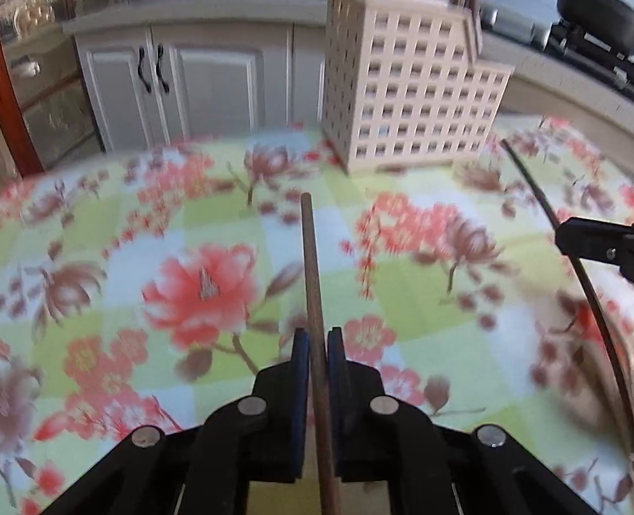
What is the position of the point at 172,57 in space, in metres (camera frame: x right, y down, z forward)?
(-0.335, -0.461, 0.648)

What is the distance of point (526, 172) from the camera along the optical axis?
0.311 meters

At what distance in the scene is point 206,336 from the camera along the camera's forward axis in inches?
7.12

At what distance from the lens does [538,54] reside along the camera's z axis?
38.3 centimetres

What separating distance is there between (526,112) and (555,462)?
513 mm

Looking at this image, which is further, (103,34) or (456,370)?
(103,34)

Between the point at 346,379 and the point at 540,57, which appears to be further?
the point at 540,57

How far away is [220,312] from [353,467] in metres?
0.141

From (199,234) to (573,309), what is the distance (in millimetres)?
278

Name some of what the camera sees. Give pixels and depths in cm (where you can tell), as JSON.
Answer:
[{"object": "chopstick", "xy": [312, 267]}, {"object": "white basket", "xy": [410, 94], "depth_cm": 23.0}]

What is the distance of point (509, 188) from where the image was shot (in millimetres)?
287

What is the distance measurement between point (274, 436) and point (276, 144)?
277 mm

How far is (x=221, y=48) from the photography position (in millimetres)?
598

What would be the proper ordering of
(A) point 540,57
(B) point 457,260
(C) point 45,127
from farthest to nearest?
(C) point 45,127
(A) point 540,57
(B) point 457,260

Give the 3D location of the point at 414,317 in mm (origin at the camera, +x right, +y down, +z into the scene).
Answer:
(57, 35, 195)

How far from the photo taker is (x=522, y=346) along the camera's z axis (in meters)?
0.182

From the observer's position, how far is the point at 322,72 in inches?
22.07

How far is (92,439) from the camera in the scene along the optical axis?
0.439 ft
